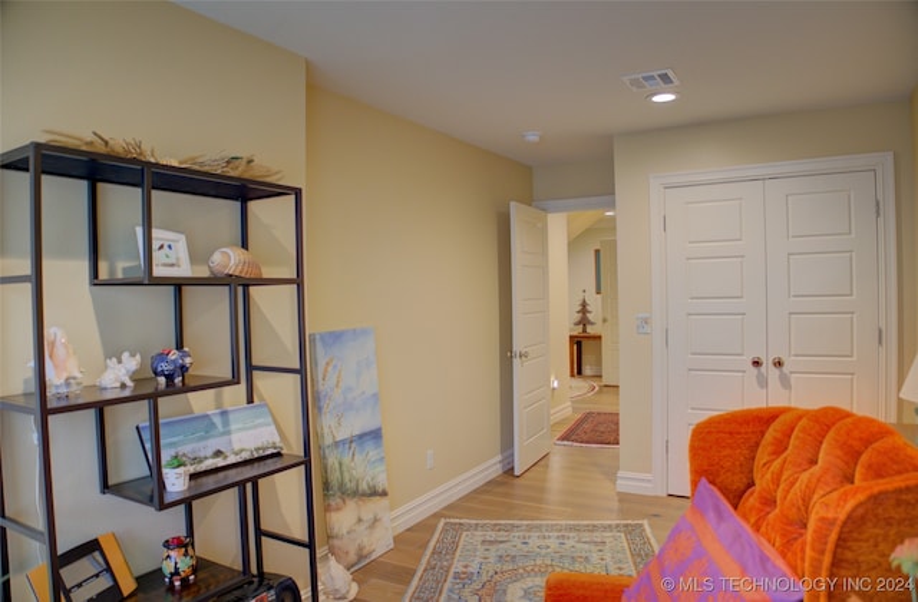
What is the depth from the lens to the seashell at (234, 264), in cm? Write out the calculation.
Edge pixels: (207, 264), (261, 267)
True size across the view ≈ 17.7 cm
Apparent size = √((261 − 207)² + (267 − 264)²) = 54 px
Focal length ≈ 620 px
Distance = focal length × true size / apparent size = 620 × 17.7 / 54 = 203.2 cm
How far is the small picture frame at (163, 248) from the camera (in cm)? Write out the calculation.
Edge pixels: (138, 251), (188, 251)
True size across the view ≈ 15.8 cm
Apparent size = 188 − 138 = 50 px
Distance = focal length × true size / apparent size = 620 × 15.8 / 50 = 195.9 cm
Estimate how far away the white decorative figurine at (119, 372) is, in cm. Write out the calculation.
Edge pixels: (97, 384), (140, 354)
True size across the view ≈ 15.8 cm
Apparent size = √((140 − 97)² + (384 − 354)²) = 52 px
Distance = focal length × true size / apparent size = 620 × 15.8 / 52 = 188.4 cm
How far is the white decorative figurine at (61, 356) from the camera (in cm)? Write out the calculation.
Edge pixels: (55, 326), (66, 393)
True size across the view ≈ 18.7 cm
Apparent size = √((66 − 55)² + (393 − 326)²) = 68 px
Distance = focal length × true size / apparent size = 620 × 18.7 / 68 = 170.5 cm
